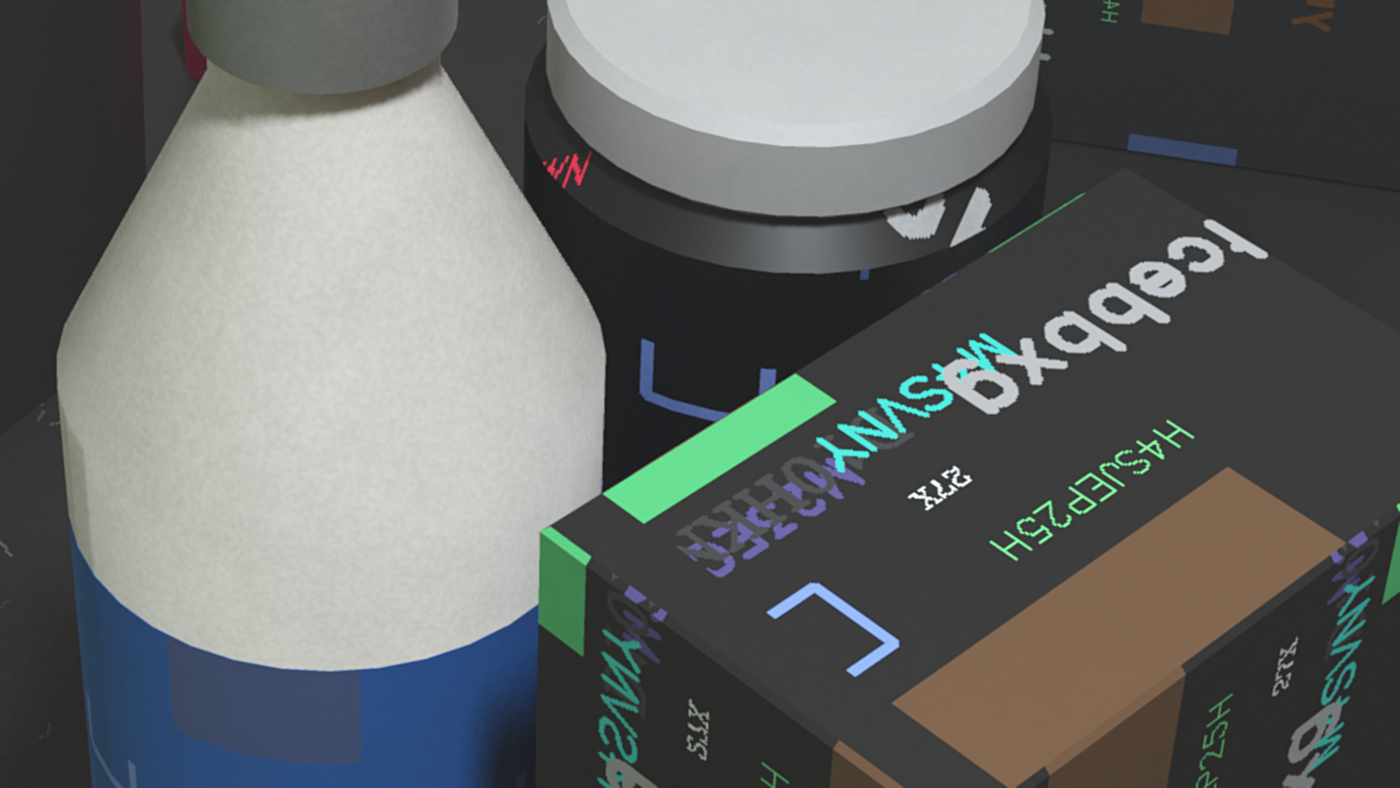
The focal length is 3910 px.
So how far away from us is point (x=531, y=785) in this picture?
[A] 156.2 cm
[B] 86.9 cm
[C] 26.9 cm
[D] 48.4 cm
D

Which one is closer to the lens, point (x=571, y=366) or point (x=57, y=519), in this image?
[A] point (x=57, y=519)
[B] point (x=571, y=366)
B

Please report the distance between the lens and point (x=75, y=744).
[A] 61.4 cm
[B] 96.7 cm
A

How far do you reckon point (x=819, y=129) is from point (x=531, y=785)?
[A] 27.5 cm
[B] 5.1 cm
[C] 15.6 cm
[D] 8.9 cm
D

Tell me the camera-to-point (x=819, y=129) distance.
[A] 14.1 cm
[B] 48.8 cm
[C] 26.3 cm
B

